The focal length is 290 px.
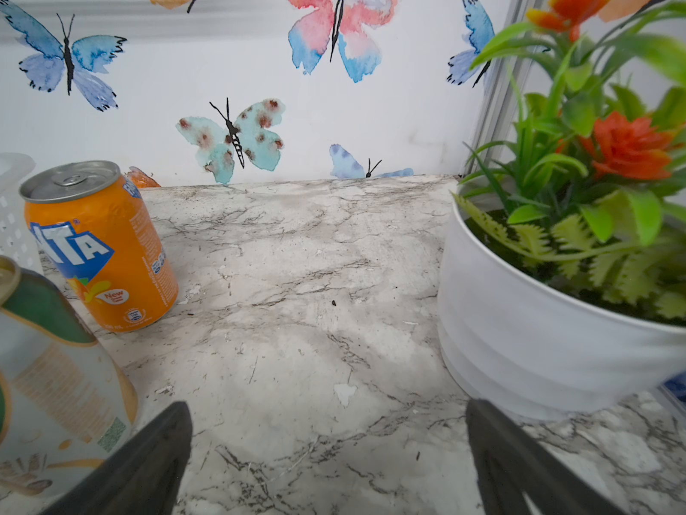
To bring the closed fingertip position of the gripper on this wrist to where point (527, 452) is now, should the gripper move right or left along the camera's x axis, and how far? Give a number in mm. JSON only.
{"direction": "right", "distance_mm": 49}

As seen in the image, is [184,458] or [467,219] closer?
[184,458]

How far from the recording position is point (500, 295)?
0.137m

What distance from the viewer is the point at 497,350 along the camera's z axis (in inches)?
6.09

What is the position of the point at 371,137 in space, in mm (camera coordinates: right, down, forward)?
(41, -166, 431)

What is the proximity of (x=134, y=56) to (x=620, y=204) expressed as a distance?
47.9 cm

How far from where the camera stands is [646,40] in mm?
106

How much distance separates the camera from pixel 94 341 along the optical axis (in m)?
0.145

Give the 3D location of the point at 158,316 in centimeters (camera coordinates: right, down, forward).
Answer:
(-15.3, 4.6, 22.6)

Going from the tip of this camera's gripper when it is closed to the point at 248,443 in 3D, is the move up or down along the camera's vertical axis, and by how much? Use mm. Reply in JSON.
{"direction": "down", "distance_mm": 57}

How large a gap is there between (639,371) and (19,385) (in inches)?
9.89

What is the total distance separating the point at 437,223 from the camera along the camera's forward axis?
0.365 m

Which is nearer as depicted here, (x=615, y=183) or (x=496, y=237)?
(x=615, y=183)

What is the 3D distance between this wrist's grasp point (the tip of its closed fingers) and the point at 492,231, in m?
0.108

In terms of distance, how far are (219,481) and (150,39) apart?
44.0 cm

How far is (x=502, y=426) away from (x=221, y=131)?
0.436m

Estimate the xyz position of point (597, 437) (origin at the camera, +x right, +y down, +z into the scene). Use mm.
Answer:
(158, 105, 193)

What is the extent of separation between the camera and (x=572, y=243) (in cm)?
11.4

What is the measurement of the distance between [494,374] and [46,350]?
219 mm

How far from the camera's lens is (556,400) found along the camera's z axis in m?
0.155

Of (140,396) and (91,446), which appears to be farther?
(140,396)

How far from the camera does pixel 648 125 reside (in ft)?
0.375

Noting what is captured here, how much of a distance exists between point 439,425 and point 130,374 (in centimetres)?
21.9

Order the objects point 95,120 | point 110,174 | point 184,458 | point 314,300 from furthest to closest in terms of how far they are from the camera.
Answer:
point 95,120, point 314,300, point 110,174, point 184,458

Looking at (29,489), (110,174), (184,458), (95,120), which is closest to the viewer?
(184,458)

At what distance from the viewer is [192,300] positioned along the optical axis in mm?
255

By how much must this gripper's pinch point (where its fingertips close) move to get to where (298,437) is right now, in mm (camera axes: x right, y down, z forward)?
(-22, 55, 84)
